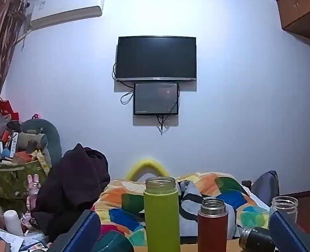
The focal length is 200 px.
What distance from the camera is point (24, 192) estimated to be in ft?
4.62

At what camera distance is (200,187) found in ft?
3.42

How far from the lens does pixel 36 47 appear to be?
1.89m

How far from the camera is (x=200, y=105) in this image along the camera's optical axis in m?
1.89

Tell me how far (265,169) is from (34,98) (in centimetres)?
257.8

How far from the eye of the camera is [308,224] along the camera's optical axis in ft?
4.32

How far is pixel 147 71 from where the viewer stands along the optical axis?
6.012 feet

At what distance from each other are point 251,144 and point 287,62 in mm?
1086

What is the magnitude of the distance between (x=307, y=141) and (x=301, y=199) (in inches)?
28.96

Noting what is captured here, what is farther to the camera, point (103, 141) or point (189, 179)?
point (103, 141)

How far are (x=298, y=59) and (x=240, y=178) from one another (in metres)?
1.59

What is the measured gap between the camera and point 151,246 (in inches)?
12.69

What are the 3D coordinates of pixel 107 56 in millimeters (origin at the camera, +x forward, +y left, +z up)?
(1887, 475, 685)

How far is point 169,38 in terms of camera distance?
1829 mm

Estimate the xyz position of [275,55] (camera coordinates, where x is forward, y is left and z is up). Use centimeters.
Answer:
(188.1, -128.7, 83.2)

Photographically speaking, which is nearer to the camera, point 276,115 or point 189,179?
point 189,179

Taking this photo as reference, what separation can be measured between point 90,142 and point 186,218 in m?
1.50

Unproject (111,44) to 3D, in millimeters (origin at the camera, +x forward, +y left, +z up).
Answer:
(1886, 448, 819)

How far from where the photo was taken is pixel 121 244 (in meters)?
0.33

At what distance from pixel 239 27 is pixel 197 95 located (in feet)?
3.09
